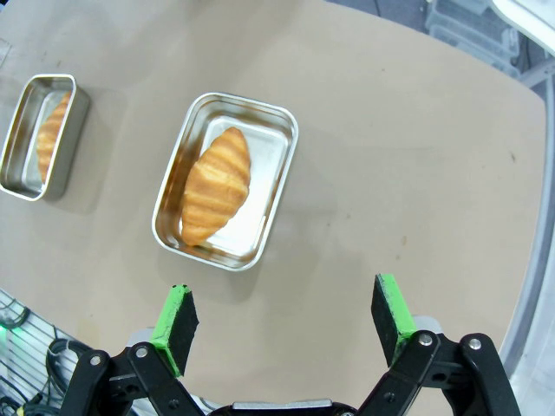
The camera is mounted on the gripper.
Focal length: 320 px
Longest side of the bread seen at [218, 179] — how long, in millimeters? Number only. 117
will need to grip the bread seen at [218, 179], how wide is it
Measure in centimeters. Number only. 7.0
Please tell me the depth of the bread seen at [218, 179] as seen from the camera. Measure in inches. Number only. 13.2
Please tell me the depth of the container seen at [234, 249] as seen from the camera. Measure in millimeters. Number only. 380
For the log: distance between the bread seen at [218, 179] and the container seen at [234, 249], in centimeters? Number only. 9.2
